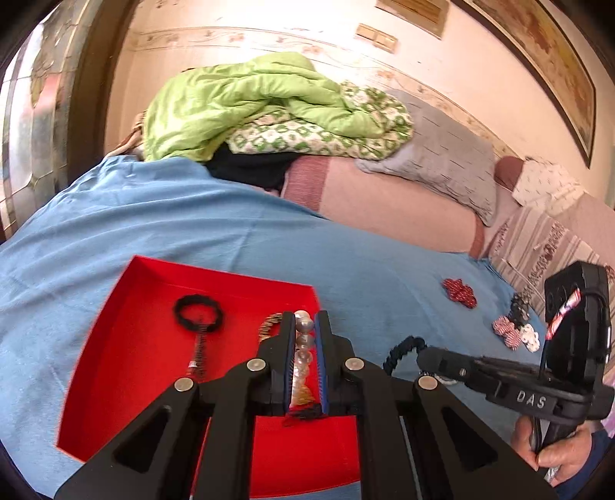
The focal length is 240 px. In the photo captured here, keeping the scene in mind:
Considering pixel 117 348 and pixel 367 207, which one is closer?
pixel 117 348

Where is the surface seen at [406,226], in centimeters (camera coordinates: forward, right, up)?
(71.2, 32.8, 10.0)

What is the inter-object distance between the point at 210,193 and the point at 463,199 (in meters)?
0.848

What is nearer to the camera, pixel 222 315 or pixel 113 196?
pixel 222 315

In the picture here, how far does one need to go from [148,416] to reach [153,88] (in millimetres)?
1157

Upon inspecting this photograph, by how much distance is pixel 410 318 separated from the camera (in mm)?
372

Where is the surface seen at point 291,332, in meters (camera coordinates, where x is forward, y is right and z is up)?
(0.104, -0.006, -0.034)

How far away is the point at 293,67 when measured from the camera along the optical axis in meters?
0.570

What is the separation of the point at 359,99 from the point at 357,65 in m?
0.299

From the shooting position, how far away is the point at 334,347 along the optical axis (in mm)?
91

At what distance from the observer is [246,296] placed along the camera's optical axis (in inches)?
11.50

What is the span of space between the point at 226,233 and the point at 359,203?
41.6cm

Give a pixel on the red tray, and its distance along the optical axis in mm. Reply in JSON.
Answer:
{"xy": [127, 369], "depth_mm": 151}

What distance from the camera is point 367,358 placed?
0.896 feet

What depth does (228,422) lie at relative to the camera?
52 mm

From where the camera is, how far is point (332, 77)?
0.704 meters

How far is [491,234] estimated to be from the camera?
0.776 metres

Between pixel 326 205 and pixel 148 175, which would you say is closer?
pixel 148 175
